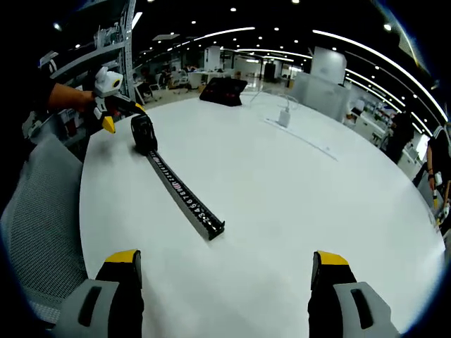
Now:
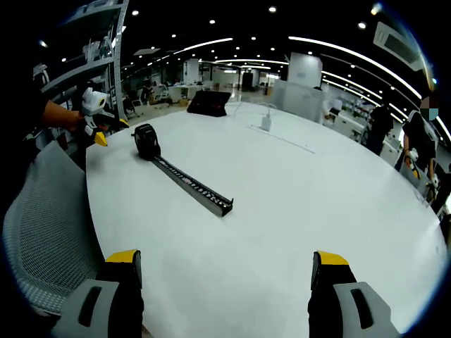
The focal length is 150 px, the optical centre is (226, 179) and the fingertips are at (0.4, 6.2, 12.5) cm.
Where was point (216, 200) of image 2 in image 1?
[205, 218]
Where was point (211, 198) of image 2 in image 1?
[200, 214]
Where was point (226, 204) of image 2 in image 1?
[216, 225]
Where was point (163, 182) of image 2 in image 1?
[153, 183]
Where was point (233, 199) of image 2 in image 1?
[225, 219]
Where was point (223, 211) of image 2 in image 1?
[212, 234]
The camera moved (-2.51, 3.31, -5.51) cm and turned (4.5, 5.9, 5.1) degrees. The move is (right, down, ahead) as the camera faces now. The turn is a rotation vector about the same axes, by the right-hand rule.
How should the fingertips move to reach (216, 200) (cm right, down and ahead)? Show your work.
Match in image 1: (205, 218)
Lens distortion: small
Corrected for the turn = (205, 218) rotated by (-4.5, -5.9, -5.1) degrees = (193, 234)
Shift in y = 234 − 200 = 34 px
Pixels from centre = 234 − 179 = 55 px
Depth = (focal length × move down − pixels from centre × move ahead) / shift = (150 × 3.31 − 55 × (-5.51)) / 34 = (496.5 − (-303.05)) / 34 = 799.55 / 34 = 23.5 cm
Right of the camera = (x − centre x) × depth / focal length = (216 − 226) × 23.5 / 150 = -1.6 cm
Down from the camera = (y − centre y) × depth / focal length = (200 − 179) × 23.5 / 150 = 3.3 cm
Offset = (right, down, depth) − fingertips = (-1.6, 3.3, 23.5) − (0.4, 6.2, 12.5) = (-2.0, -2.9, 11.0) cm
Between the fingers? no
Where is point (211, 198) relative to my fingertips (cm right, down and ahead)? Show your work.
Match in image 1: (200, 214)
Lens distortion: small
Corrected for the turn = (200, 214) rotated by (-4.5, -5.9, -5.1) degrees = (187, 231)
Shift in y = 231 − 198 = 33 px
Pixels from centre = 231 − 179 = 52 px
Depth = (focal length × move down − pixels from centre × move ahead) / shift = (150 × 3.31 − 52 × (-5.51)) / 33 = (496.5 − (-286.52)) / 33 = 783.02 / 33 = 23.7 cm
Right of the camera = (x − centre x) × depth / focal length = (211 − 226) × 23.7 / 150 = -2.4 cm
Down from the camera = (y − centre y) × depth / focal length = (198 − 179) × 23.7 / 150 = 3.0 cm
Offset = (right, down, depth) − fingertips = (-2.4, 3.0, 23.7) − (0.4, 6.2, 12.5) = (-2.8, -3.2, 11.2) cm
Between the fingers? no
